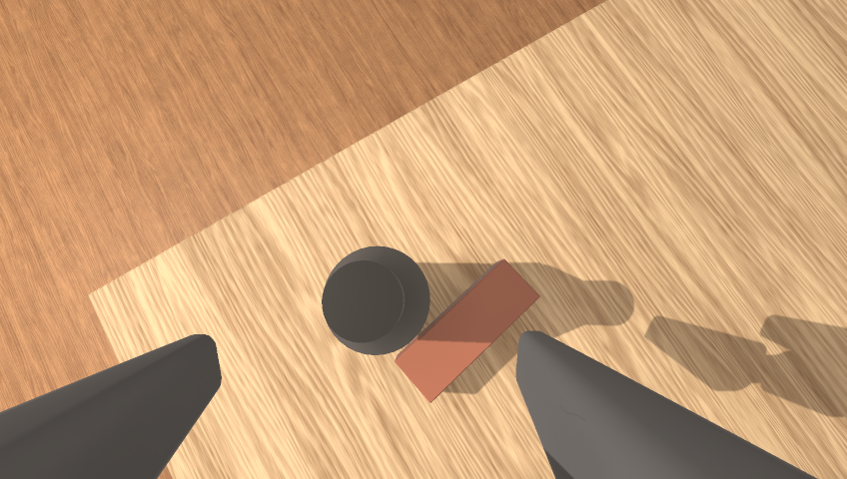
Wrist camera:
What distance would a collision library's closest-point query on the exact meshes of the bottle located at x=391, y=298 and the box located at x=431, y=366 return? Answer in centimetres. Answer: about 0.7 cm
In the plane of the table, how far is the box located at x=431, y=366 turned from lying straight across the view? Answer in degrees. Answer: about 42 degrees
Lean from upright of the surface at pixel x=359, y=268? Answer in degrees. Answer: about 90 degrees
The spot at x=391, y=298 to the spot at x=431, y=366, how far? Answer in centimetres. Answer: about 11.2 cm
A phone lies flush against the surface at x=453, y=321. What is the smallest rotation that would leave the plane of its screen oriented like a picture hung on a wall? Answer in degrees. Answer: about 90 degrees
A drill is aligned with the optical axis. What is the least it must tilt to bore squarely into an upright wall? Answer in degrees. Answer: about 81 degrees
